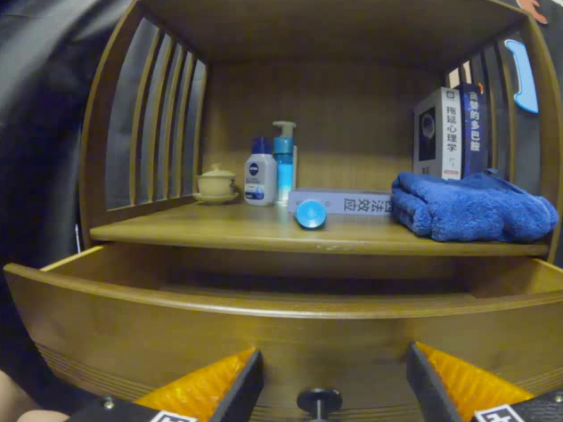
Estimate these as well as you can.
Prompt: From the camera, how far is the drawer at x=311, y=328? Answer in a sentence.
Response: Relative to the camera, the drawer at x=311, y=328 sits at a depth of 0.133 meters.

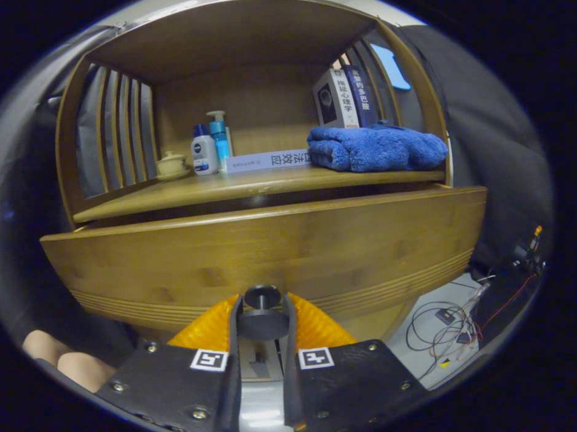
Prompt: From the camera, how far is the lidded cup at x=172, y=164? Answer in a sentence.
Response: Relative to the camera, the lidded cup at x=172, y=164 sits at a depth of 0.394 meters.

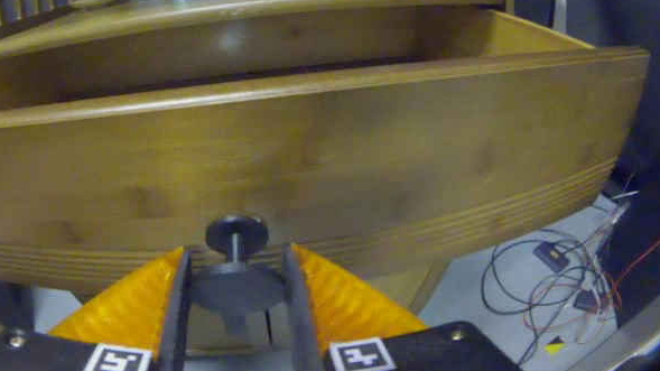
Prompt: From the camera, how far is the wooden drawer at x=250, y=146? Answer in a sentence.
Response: Relative to the camera, the wooden drawer at x=250, y=146 sits at a depth of 0.135 meters.

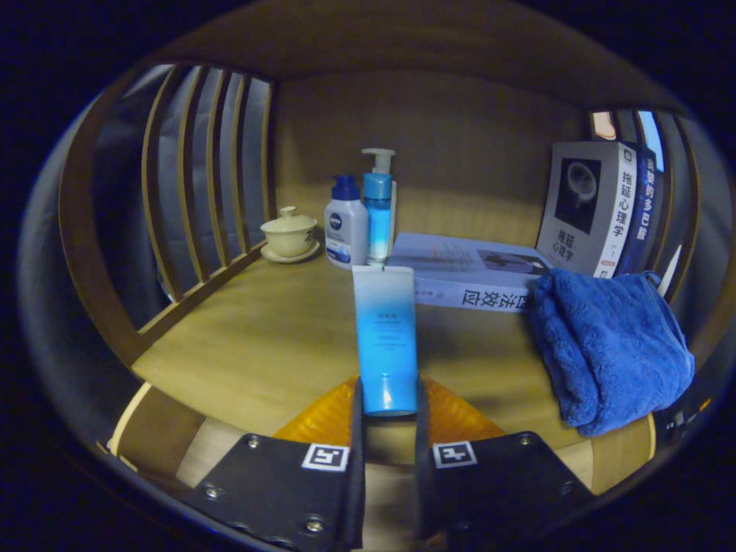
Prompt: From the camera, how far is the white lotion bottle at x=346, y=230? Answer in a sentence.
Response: Relative to the camera, the white lotion bottle at x=346, y=230 sits at a depth of 0.301 meters.

